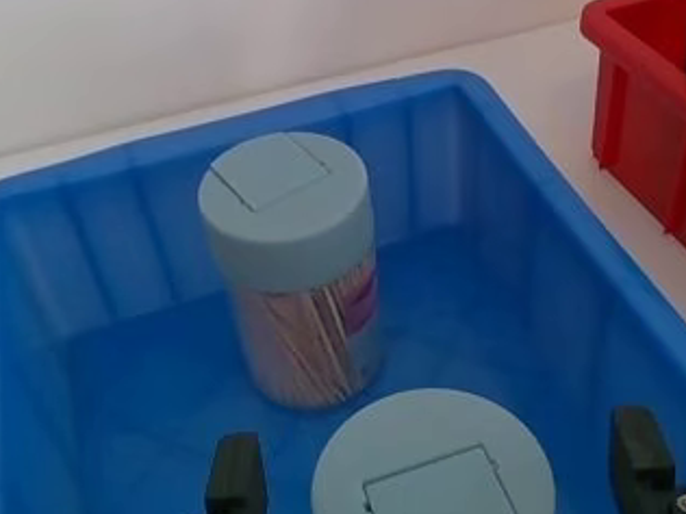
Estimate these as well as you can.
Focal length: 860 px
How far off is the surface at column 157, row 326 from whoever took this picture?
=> 31.8 centimeters
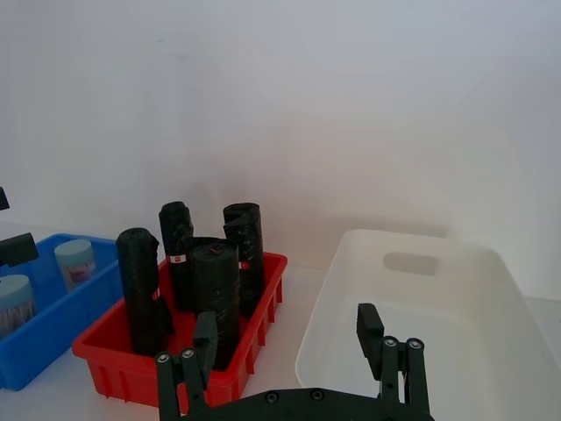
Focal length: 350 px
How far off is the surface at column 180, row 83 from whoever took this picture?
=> 56.0 centimeters
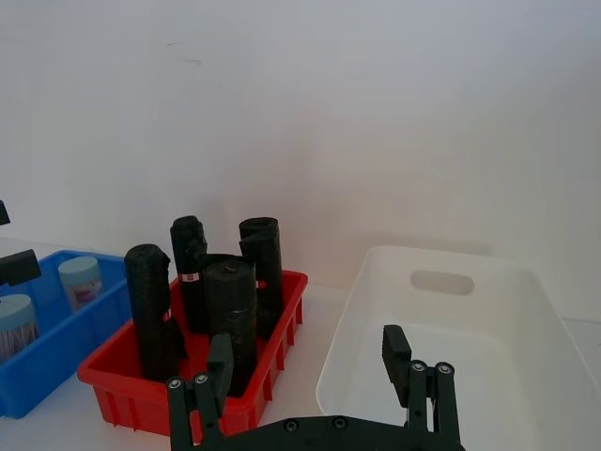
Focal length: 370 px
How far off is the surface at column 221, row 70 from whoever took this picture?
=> 53.7 centimeters
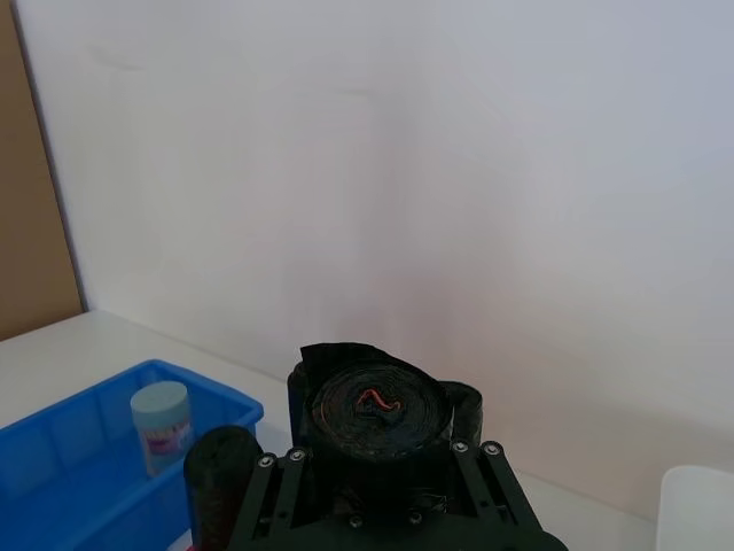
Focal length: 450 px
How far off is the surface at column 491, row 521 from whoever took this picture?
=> 11.8 centimeters
